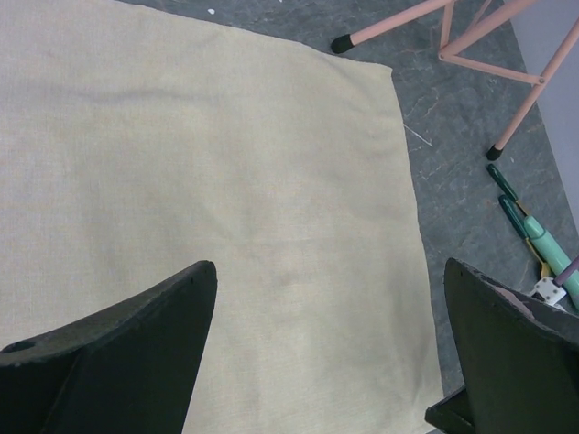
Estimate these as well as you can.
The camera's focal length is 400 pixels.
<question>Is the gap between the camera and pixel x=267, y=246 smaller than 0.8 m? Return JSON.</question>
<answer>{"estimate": true}</answer>
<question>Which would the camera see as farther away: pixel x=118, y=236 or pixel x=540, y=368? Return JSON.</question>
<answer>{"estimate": "pixel x=118, y=236"}</answer>
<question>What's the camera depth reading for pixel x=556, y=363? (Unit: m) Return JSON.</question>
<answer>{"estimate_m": 0.068}</answer>
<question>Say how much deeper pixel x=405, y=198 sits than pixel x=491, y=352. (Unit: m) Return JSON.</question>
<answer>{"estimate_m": 0.422}</answer>
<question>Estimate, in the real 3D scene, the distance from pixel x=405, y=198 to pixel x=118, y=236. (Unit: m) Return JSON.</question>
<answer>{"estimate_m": 0.346}</answer>
